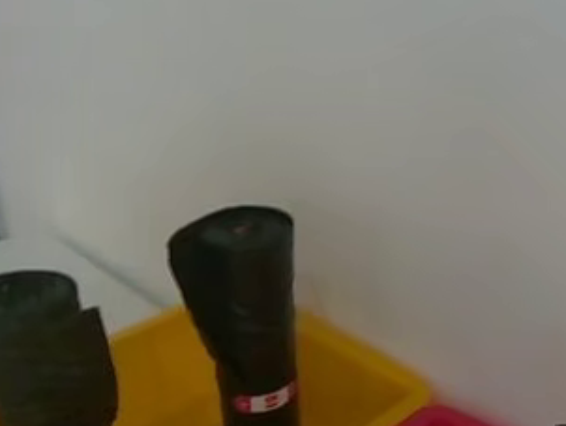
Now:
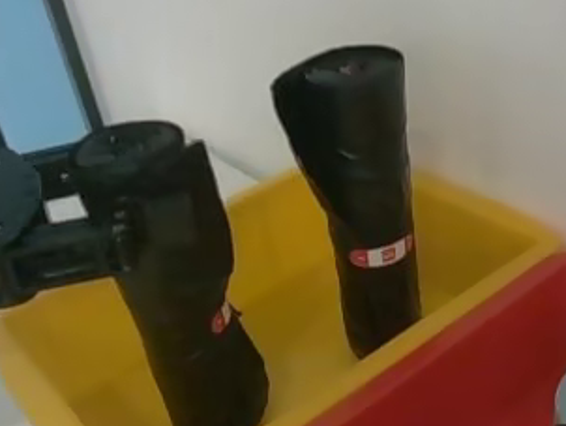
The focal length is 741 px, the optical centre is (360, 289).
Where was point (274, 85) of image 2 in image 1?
[170, 241]
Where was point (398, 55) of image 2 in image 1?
[287, 219]
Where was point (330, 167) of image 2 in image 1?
[219, 320]
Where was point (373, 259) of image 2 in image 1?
[256, 405]
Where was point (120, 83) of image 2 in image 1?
[17, 191]
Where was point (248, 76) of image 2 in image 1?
[147, 203]
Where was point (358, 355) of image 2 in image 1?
out of view
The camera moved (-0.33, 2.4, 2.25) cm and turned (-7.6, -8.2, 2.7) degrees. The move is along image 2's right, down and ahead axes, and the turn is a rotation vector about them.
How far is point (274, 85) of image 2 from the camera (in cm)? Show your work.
In image 1: (170, 241)
Lens distortion: small
With the camera's turn undone = (170, 241) rotated by (7.6, 8.2, -2.7) degrees = (273, 150)
Disparity in y = 150 - 85 = 65 px
Pixels from centre = 150 - 289 = -139 px
Depth = (focal length · move down - pixels from centre · move ahead) / disparity = (741 · 2.4 - (-139) · 2.25) / 65 = (1778.4 - (-312.75)) / 65 = 2091.15 / 65 = 32.2 cm
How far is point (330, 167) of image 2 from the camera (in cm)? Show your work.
In image 1: (219, 320)
Lens distortion: small
With the camera's turn undone = (219, 320) rotated by (7.6, 8.2, -2.7) degrees = (326, 226)
Disparity in y = 226 - 167 = 59 px
Pixels from centre = 226 - 289 = -63 px
Depth = (focal length · move down - pixels from centre · move ahead) / disparity = (741 · 2.4 - (-63) · 2.25) / 59 = (1778.4 - (-141.75)) / 59 = 1920.15 / 59 = 32.5 cm
